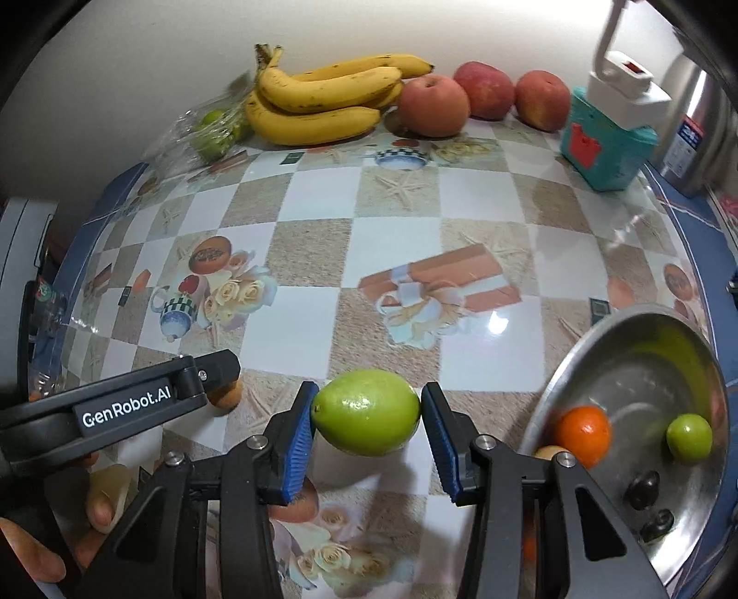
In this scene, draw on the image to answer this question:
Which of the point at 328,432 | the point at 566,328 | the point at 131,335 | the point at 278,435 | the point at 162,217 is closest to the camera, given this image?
the point at 278,435

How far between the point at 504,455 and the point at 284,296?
16.9 centimetres

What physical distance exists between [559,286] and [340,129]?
245 millimetres

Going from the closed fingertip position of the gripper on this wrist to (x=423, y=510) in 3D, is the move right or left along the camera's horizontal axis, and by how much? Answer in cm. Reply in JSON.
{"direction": "right", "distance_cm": 3.0}

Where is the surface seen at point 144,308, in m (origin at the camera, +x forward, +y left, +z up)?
(0.221, 0.226, 0.009)

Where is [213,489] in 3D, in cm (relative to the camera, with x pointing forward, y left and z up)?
(6.3, 4.6, -5.1)

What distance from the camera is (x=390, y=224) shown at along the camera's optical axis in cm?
20.3

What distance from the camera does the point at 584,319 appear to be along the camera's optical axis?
150 millimetres

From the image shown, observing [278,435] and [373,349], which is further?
[373,349]

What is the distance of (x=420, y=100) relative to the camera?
201mm

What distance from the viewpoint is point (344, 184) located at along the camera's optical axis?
226 millimetres

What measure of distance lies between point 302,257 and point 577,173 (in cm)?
28.2

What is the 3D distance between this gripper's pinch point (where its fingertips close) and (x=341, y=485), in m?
0.06

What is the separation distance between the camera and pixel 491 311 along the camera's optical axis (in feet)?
0.54

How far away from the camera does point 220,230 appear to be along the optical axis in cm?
23.5

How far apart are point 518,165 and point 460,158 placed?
0.06 meters

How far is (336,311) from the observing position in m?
0.18

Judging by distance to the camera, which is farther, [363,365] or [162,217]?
[162,217]

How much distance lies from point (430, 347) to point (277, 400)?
10.0 centimetres

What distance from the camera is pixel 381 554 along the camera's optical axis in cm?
12.1

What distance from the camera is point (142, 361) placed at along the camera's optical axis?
0.20 metres

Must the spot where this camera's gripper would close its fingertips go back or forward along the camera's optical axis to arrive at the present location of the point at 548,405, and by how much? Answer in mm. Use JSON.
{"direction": "back", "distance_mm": 18}

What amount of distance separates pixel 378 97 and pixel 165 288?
292mm

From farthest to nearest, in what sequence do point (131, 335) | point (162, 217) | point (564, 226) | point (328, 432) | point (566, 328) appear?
point (162, 217) > point (131, 335) > point (564, 226) > point (566, 328) > point (328, 432)

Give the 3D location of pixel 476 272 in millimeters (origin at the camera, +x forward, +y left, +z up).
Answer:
(177, -73, 30)

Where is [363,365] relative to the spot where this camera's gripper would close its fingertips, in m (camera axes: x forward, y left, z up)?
(0.038, 0.003, 0.007)

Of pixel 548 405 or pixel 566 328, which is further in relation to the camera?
pixel 566 328
